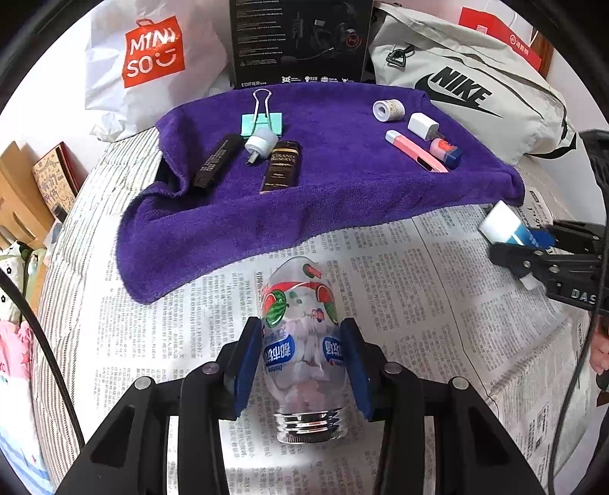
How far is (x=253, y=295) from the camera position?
136mm

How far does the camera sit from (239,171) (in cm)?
18.2

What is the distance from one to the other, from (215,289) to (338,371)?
0.09m

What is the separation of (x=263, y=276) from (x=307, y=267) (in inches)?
1.66

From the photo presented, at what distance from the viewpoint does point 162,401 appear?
0.06 metres

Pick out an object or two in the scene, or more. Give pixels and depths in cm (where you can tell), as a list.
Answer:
- purple towel [343,183]: 13.1 cm
- brown tube [282,168]: 16.9 cm
- dark pen [217,160]: 17.5 cm
- binder clip [263,122]: 20.3 cm
- black box [301,42]
- white shopping bag [152,57]

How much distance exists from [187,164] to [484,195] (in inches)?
10.70

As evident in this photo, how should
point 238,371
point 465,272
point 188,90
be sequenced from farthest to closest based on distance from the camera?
point 188,90 > point 465,272 > point 238,371

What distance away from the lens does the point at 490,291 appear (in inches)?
5.38

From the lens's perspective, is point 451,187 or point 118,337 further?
point 451,187

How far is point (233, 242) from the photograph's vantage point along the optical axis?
0.14 m

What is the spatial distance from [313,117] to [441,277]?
22.1 cm

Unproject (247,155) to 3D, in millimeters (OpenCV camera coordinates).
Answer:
(-49, -99, 194)

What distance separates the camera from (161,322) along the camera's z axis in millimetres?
123

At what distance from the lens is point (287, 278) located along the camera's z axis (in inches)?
4.15

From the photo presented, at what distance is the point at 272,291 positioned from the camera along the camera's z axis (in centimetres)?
10.5

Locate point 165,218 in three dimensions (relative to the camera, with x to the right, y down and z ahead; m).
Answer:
(-0.078, -0.026, 0.116)
